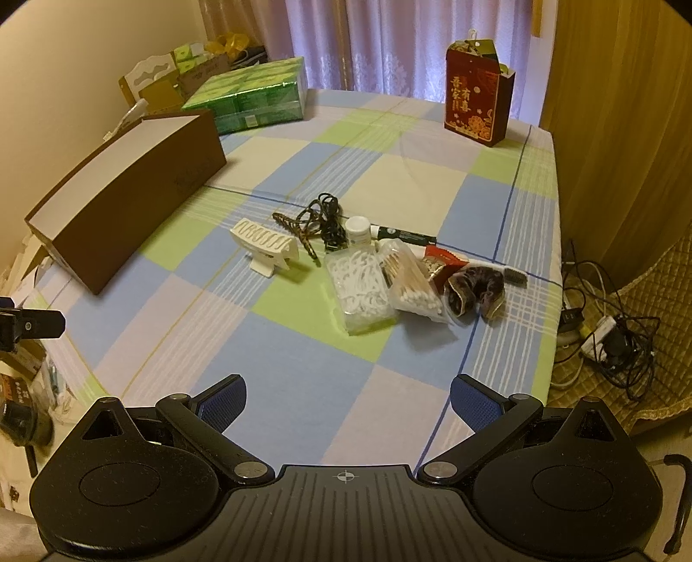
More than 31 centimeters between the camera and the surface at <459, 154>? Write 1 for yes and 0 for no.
1
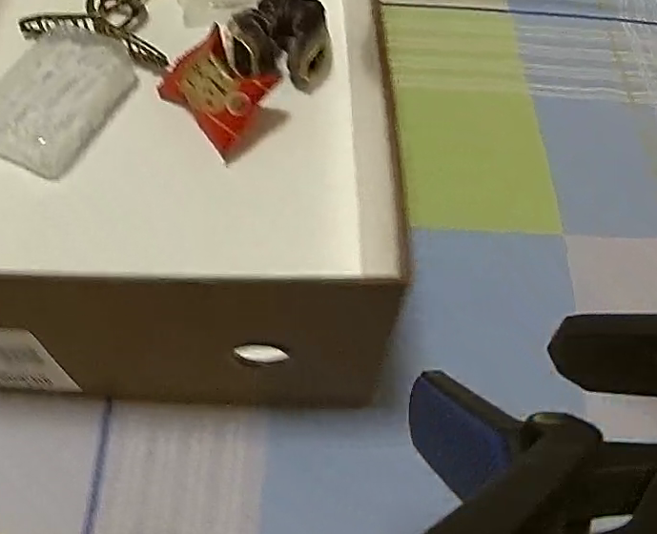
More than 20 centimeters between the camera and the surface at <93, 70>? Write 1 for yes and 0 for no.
1
